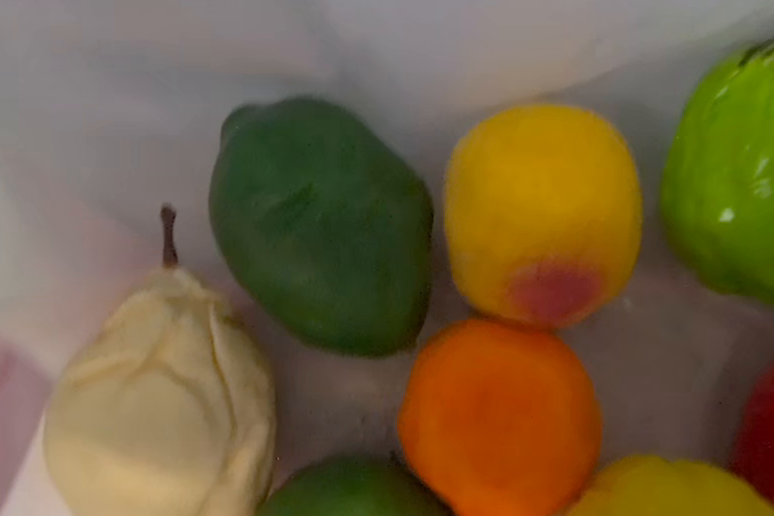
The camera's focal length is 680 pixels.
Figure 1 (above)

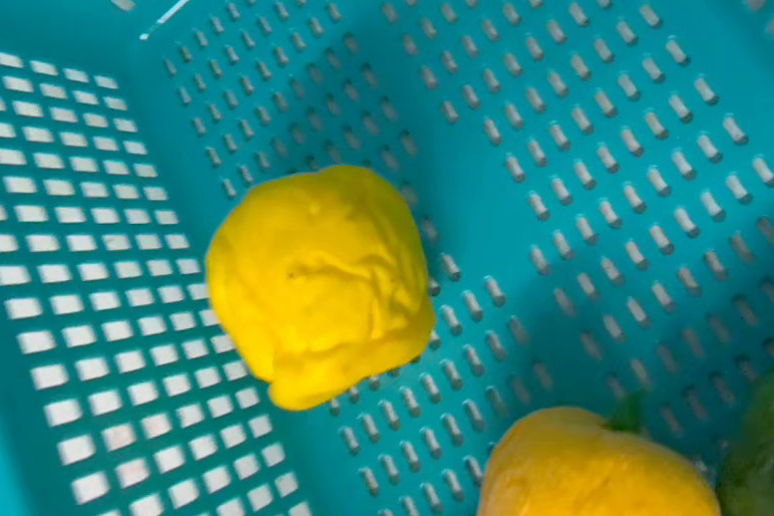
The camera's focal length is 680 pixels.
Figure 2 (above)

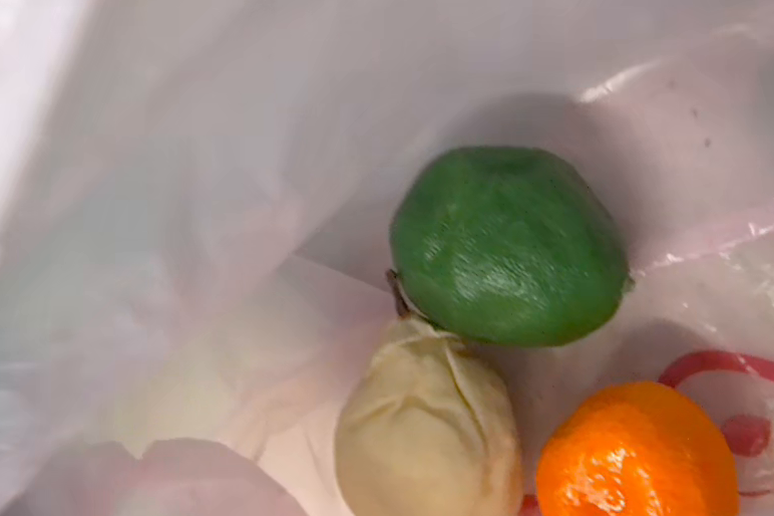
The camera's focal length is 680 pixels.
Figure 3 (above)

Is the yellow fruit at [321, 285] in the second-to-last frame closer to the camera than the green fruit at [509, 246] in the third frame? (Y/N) Y.
